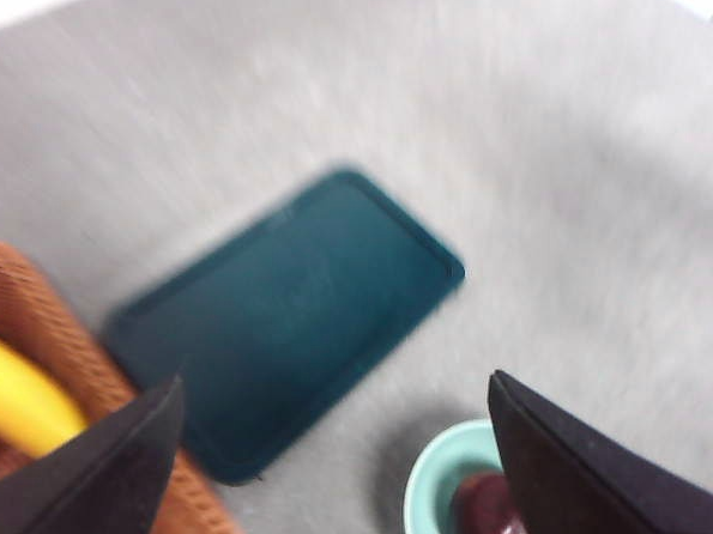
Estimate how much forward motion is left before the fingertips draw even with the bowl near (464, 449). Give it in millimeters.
203
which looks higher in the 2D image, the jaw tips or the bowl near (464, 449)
The jaw tips.
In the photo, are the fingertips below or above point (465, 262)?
Below.
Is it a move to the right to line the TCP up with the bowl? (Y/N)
Y.
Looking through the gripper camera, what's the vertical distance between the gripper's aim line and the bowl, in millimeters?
down 186
